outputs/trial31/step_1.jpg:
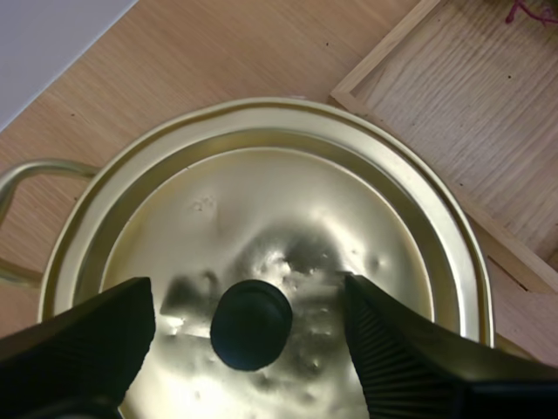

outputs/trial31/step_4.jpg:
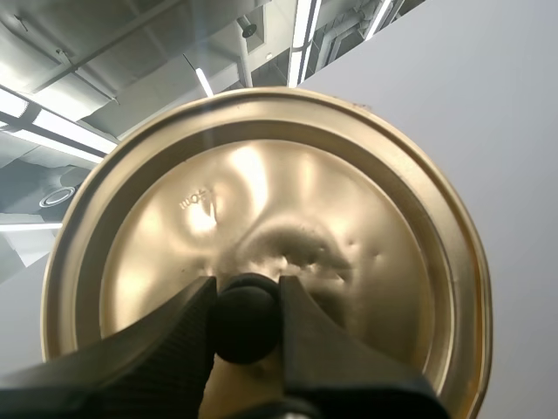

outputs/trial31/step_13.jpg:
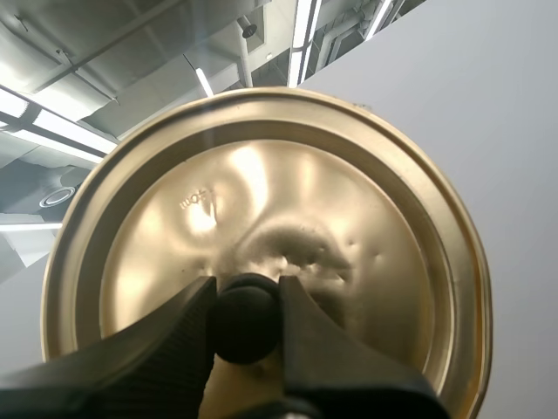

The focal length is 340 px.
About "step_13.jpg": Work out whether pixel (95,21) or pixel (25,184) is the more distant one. pixel (25,184)
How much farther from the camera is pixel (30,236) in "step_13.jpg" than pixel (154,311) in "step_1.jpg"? 155.9 centimeters
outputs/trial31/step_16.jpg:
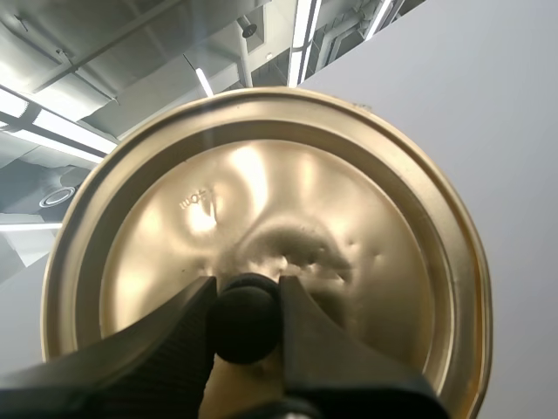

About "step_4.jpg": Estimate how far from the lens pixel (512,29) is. 49.0 centimeters
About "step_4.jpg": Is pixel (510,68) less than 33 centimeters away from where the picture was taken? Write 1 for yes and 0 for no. 0
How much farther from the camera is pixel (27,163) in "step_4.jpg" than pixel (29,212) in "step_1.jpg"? 159.0 centimeters
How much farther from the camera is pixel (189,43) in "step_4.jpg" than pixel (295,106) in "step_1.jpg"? 154.9 centimeters
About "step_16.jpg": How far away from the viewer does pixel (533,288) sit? 39.8 centimeters
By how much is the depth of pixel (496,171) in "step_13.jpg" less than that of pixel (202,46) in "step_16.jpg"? 132.0 centimeters
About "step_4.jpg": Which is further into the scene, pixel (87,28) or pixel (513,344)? pixel (87,28)
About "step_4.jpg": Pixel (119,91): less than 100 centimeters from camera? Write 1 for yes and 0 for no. 0
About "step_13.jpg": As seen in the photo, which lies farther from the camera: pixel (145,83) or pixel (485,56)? pixel (145,83)
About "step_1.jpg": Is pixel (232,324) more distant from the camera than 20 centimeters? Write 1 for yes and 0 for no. 0
